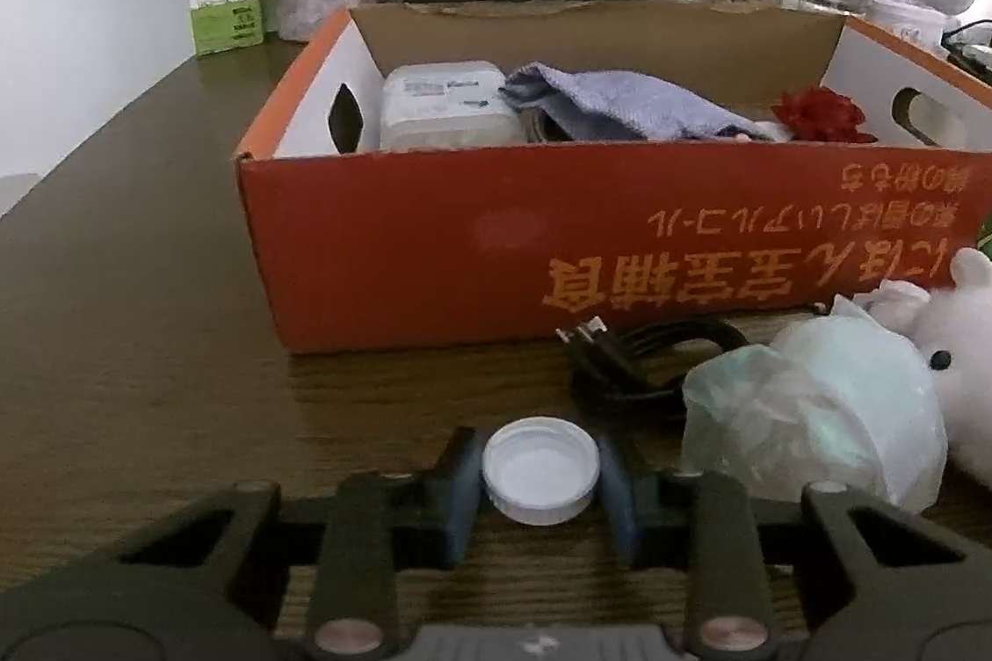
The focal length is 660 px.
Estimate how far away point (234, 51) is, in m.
0.563
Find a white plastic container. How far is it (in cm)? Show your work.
Position in the image: (443, 102)
Edge pixels: (380, 111), (506, 102)
Apparent size = √((506 − 380)² + (111 − 102)²) = 126 px
Real size ≈ 5.7 cm
Distance = focal length × real size / apparent size = 660 × 5.7 / 126 = 29.9 cm
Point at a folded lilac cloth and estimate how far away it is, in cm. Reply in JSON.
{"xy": [619, 106], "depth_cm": 26.4}
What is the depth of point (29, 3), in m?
0.589
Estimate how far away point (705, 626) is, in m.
0.061
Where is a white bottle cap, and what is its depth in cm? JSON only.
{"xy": [539, 468], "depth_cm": 14.8}
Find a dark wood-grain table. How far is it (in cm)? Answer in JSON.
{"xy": [108, 309], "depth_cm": 23.3}
